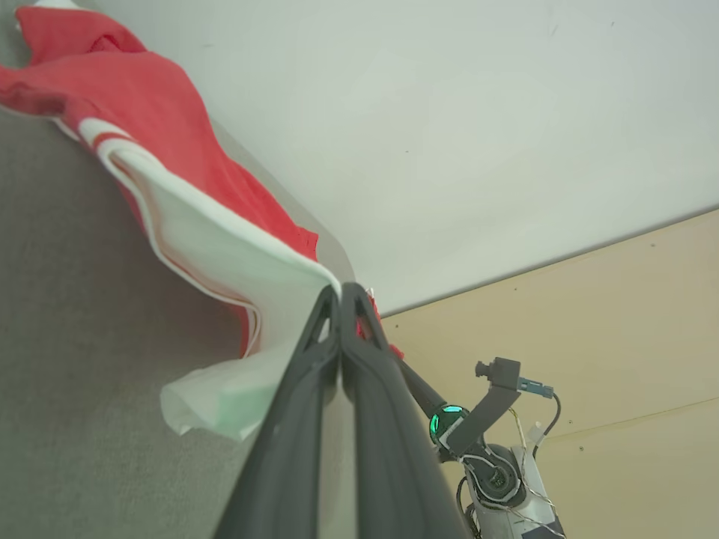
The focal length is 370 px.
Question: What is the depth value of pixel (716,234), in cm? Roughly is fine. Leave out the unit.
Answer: 114

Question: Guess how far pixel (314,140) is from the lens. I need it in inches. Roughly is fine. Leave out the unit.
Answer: 29

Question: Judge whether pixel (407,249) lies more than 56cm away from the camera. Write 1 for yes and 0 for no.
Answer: 1

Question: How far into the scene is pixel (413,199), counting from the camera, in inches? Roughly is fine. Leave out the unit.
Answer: 36

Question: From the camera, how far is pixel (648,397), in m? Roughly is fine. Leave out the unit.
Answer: 1.06

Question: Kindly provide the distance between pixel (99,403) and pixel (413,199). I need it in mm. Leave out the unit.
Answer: 811

